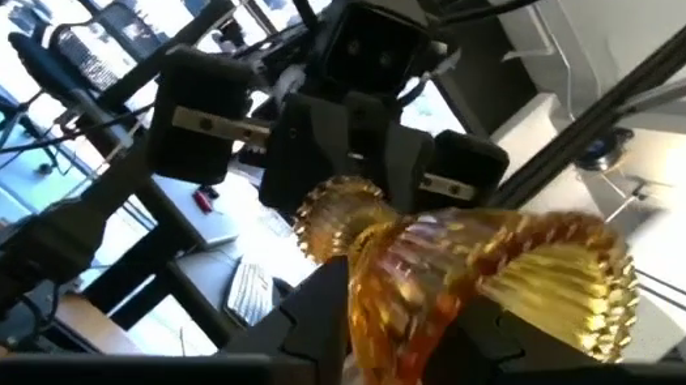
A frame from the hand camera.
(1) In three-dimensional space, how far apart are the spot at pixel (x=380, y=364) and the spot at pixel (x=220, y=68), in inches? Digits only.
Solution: 6.0
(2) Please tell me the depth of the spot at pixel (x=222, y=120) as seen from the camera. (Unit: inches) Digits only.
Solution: 7.8
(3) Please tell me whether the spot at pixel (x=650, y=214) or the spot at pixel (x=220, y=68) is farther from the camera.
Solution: spot at pixel (x=650, y=214)
